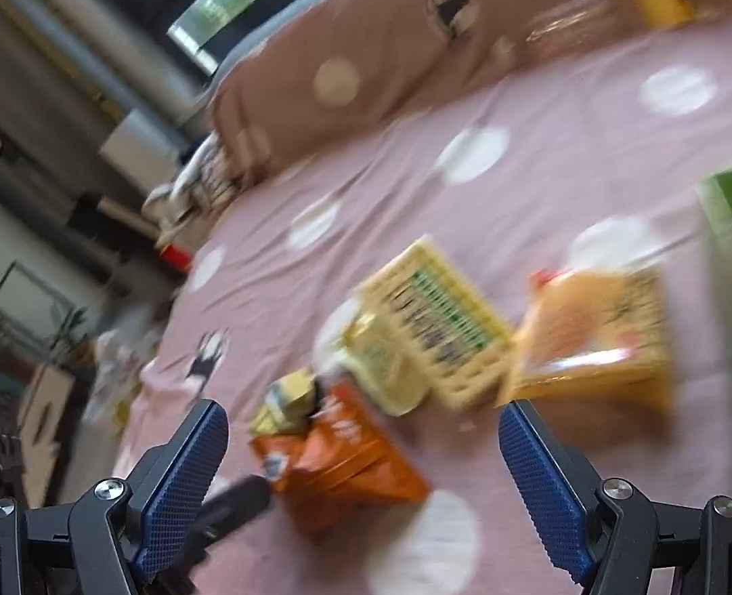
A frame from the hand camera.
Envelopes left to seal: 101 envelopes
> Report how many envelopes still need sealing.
101 envelopes
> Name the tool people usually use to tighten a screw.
A screwdriver
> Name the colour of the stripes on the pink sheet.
It has white dots, not stripes
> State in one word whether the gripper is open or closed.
Open
> Measured from the camera, is the yellow box @ [435, 330] farther than the orange-yellow bag @ [593, 351]? Return JSON.
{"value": true}
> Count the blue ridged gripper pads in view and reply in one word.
Two
